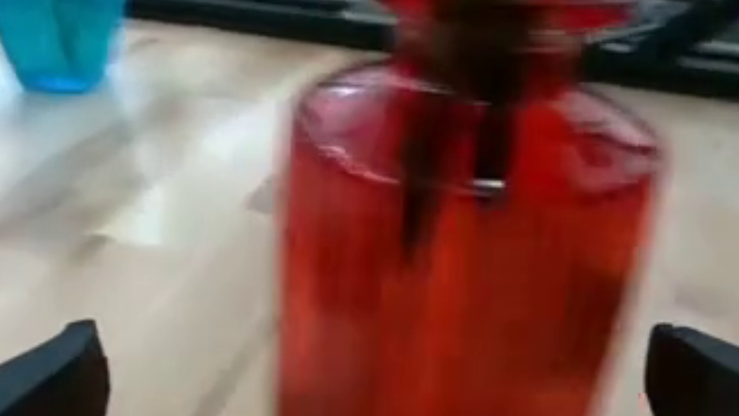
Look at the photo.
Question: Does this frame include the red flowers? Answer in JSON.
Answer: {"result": false}

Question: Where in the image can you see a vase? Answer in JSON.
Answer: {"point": [458, 334]}

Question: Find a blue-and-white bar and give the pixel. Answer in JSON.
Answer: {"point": null}

